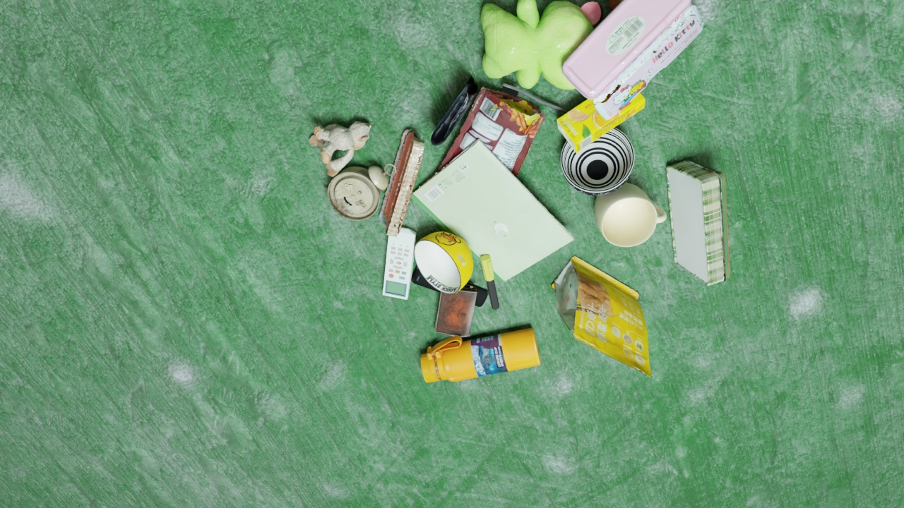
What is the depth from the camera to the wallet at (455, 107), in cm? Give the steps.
Edges: (475, 82), (432, 144)
True size across the view: about 12.5 cm
Apparent size = sqrt((475 - 432)^2 + (144 - 82)^2) = 75 px
Focal length: about 650 px
Depth = focal length * true size / apparent size = 650 * 12.5 / 75 = 108.3 cm
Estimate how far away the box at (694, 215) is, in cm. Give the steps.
Edges: (695, 163), (701, 280)
True size across the view: about 20.5 cm
Apparent size = sqrt((701 - 695)^2 + (280 - 163)^2) = 117 px
Depth = focal length * true size / apparent size = 650 * 20.5 / 117 = 113.9 cm
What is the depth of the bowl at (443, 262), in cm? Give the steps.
Edges: (443, 230), (443, 293)
True size across the view: about 11.5 cm
Apparent size = 293 - 230 = 63 px
Depth = focal length * true size / apparent size = 650 * 11.5 / 63 = 118.7 cm
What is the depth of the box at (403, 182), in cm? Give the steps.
Edges: (415, 133), (387, 234)
True size across the view: about 18.4 cm
Apparent size = sqrt((415 - 387)^2 + (234 - 133)^2) = 105 px
Depth = focal length * true size / apparent size = 650 * 18.4 / 105 = 113.9 cm
